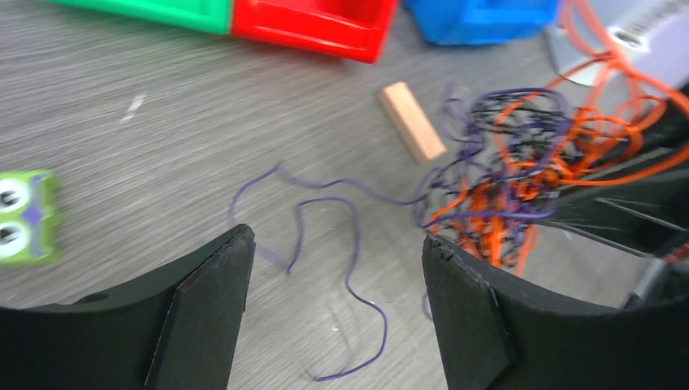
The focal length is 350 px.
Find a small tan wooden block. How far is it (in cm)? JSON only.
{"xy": [424, 144], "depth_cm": 30.9}
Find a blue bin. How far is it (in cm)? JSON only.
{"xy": [457, 22], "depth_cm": 32.0}
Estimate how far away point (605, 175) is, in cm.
17.4
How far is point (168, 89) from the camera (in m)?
0.245
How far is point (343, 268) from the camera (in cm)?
26.0
